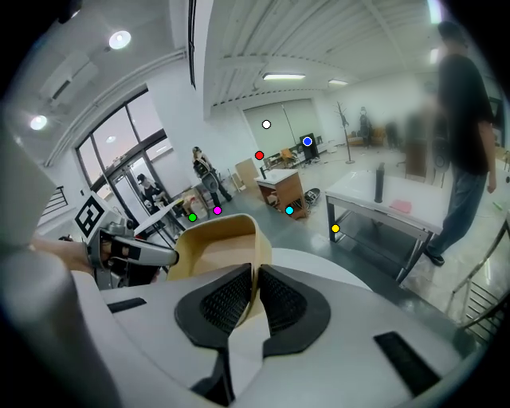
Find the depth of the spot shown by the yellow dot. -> 88 cm.
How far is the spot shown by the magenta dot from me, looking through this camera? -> 282 cm.
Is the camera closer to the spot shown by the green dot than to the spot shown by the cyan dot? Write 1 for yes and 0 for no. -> 0
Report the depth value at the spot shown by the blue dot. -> 407 cm.
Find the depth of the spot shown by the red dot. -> 393 cm.
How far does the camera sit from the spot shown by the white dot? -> 377 cm.
